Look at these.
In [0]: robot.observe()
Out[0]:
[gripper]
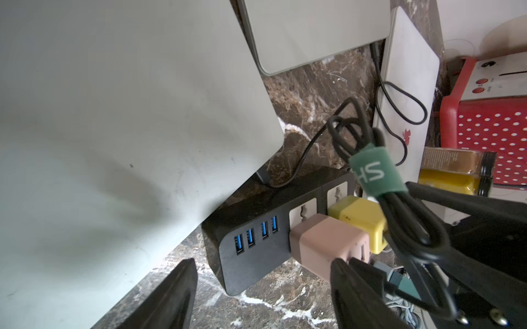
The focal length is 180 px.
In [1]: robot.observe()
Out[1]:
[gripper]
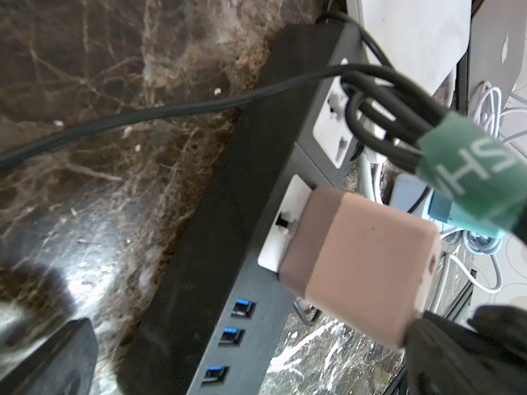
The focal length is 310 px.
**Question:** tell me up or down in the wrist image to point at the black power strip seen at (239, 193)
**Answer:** up

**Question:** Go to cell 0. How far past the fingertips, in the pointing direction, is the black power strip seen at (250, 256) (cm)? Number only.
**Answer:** 2.7

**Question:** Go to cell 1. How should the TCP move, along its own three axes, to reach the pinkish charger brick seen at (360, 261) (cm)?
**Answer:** 4.0 right, 0.9 up, 1.9 forward

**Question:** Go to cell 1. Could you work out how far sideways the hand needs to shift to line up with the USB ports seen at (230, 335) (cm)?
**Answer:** 0.6 left

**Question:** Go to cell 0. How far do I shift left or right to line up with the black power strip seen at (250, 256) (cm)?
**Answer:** 0.7 left

